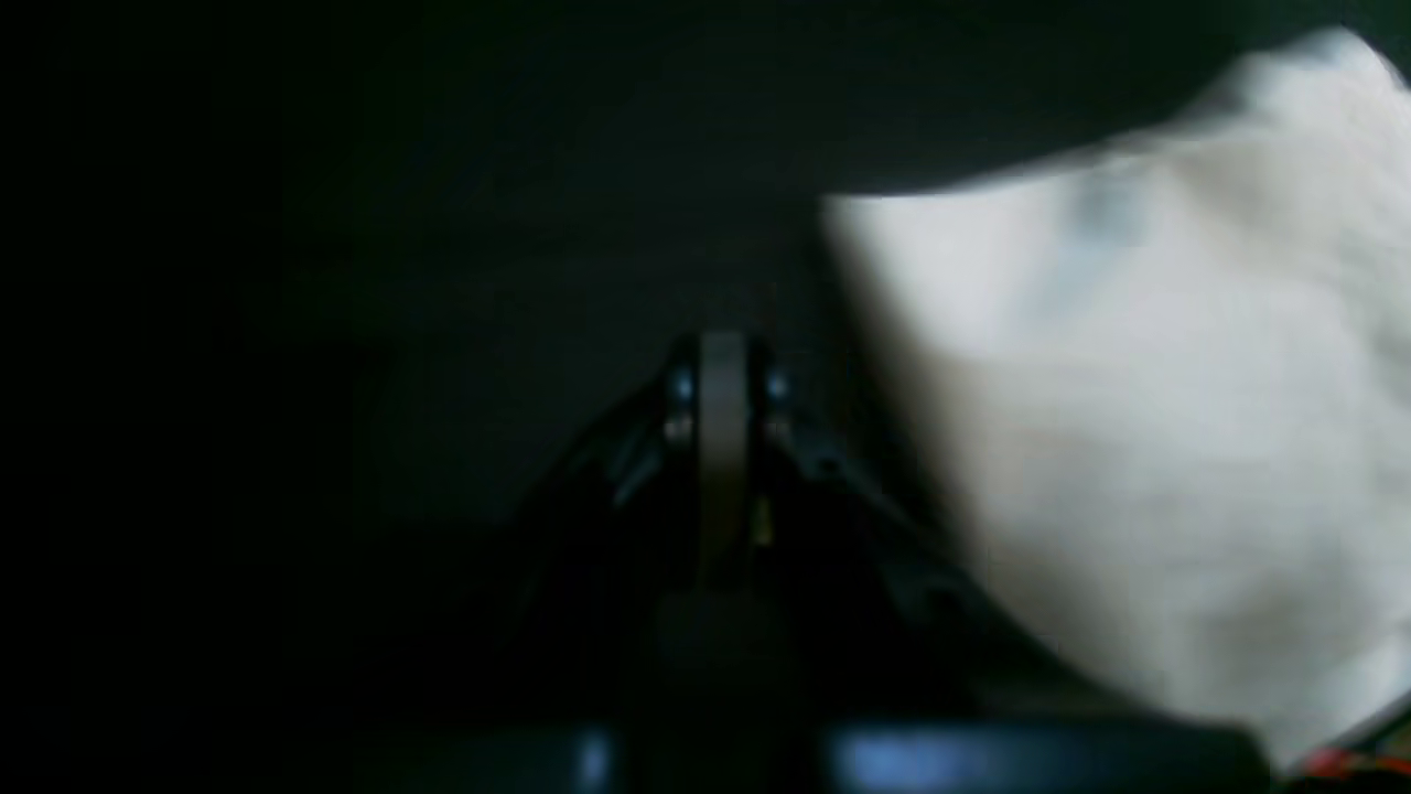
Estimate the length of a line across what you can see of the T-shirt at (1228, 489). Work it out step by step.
True span ~ 20.4 cm
Endpoints: (1110, 140), (1316, 747)
Apparent span = sqrt((1316 - 1110)**2 + (747 - 140)**2) = 641 px
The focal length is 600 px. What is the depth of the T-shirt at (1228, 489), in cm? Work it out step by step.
Depth = focal length * true span / apparent span = 600 * 20.4 / 641 = 19.1 cm
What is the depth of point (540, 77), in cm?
17.0
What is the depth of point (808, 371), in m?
0.178
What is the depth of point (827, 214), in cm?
17.6
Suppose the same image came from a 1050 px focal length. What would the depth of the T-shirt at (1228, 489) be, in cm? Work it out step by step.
Depth = focal length * true span / apparent span = 1050 * 20.4 / 641 = 33.4 cm
